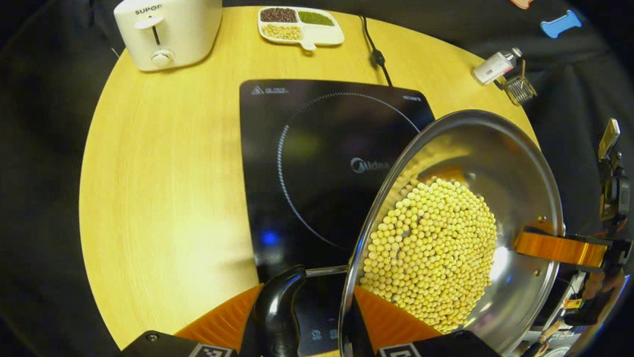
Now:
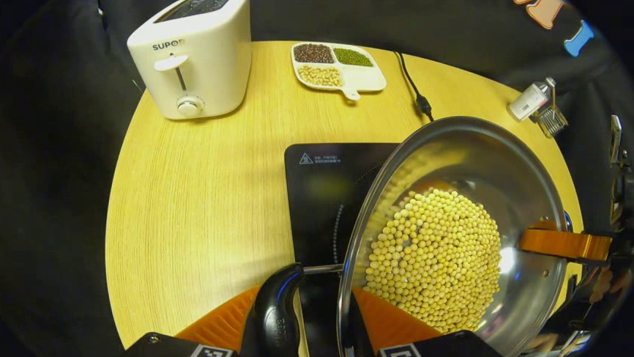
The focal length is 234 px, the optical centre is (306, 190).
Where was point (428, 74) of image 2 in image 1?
[391, 36]
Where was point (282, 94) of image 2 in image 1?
[245, 47]
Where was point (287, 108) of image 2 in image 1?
[249, 57]
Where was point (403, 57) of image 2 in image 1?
[366, 20]
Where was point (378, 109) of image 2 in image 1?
[335, 60]
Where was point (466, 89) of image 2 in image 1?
[429, 52]
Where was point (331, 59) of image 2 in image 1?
[294, 19]
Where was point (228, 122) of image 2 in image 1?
[196, 71]
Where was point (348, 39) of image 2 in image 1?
[314, 4]
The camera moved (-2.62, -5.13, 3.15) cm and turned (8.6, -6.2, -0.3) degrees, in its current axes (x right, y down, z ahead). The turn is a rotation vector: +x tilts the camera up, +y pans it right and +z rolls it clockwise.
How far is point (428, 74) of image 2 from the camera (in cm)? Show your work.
In image 1: (391, 36)
Lens distortion: too large to triangulate
Depth by eye ≈ 40.4 cm
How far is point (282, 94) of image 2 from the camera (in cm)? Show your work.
In image 1: (245, 47)
Lens distortion: too large to triangulate
Depth by eye ≈ 31.6 cm
